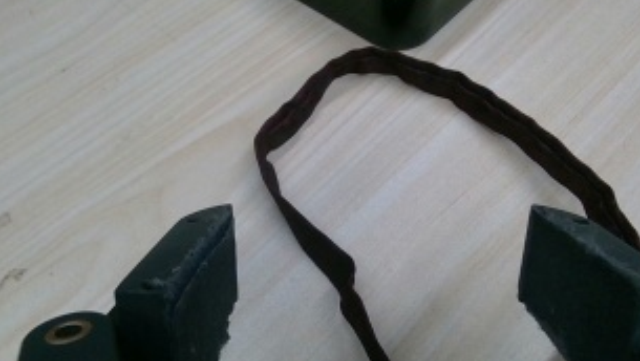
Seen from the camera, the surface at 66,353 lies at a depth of 6.1cm.
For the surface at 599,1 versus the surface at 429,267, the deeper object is the surface at 599,1.
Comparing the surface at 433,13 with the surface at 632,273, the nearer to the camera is the surface at 632,273.
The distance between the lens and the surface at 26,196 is 18.9cm.
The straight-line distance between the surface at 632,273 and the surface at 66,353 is 8.5cm.
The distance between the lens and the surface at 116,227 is 17.7cm.
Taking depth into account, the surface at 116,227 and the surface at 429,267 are 11.9cm apart.
